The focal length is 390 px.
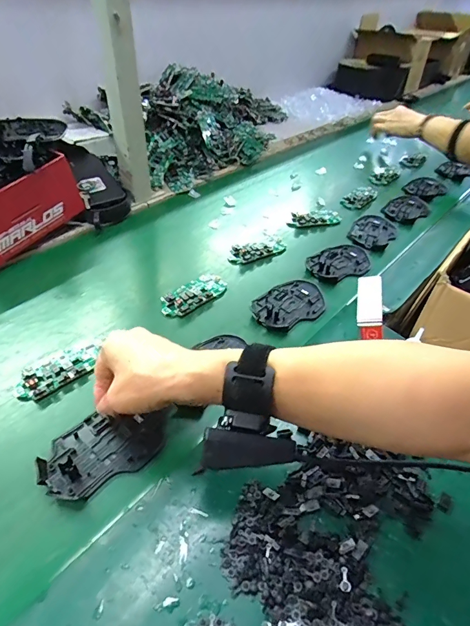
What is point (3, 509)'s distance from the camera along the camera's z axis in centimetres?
33.8

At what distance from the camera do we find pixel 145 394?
0.292 metres

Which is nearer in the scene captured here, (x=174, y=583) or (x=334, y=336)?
(x=174, y=583)

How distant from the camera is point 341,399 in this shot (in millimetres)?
263

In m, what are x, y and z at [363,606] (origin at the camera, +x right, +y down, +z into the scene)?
(0.090, 0.206, 0.272)

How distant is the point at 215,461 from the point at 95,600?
122mm

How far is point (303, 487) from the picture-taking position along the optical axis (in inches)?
12.87

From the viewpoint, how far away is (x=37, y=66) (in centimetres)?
77.1

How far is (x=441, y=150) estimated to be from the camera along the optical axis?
917mm

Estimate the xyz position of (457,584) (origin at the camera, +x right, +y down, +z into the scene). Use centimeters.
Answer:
(16.6, 20.2, 29.0)

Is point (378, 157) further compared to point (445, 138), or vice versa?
point (378, 157)

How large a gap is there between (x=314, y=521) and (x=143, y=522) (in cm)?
13.5

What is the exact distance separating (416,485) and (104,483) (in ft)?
0.878

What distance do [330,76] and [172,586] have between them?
1.812 m

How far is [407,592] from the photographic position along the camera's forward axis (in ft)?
0.934

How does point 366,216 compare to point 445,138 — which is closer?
point 366,216

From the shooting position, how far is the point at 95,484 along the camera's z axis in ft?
1.076

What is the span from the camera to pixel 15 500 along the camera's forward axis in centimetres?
34.4

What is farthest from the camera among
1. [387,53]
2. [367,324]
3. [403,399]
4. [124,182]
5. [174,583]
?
[387,53]

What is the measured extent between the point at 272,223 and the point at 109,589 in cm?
55.8

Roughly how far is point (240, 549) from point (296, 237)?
48.8 cm

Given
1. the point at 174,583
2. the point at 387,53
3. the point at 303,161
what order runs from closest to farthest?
the point at 174,583 → the point at 303,161 → the point at 387,53

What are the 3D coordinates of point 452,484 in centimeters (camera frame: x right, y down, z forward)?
(19.3, 15.2, 34.4)
